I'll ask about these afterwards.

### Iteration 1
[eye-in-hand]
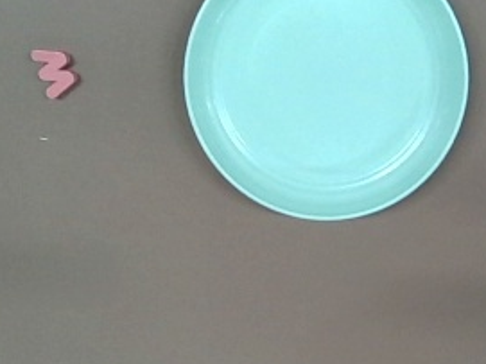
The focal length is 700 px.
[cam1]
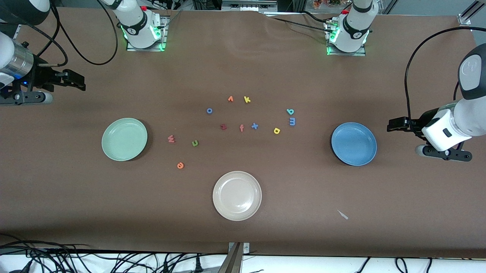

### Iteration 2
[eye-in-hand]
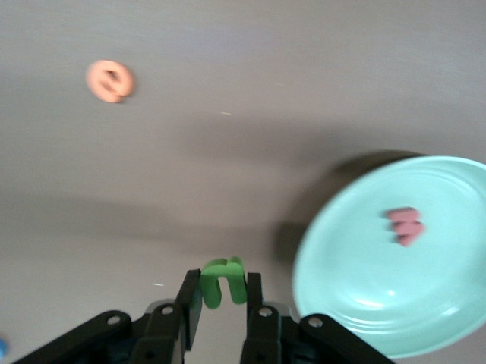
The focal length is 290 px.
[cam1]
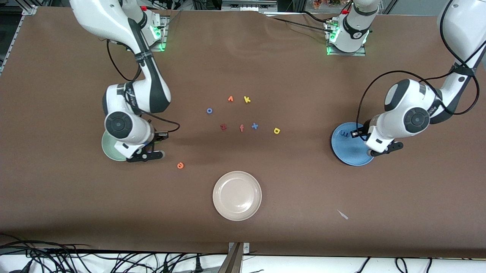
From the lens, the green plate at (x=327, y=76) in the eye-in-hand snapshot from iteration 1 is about 19.8 inches away.
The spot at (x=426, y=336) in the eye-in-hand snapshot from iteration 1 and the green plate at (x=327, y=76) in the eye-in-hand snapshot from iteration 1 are 8.8 inches apart.
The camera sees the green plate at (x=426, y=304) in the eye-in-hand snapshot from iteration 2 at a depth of 11.1 inches.
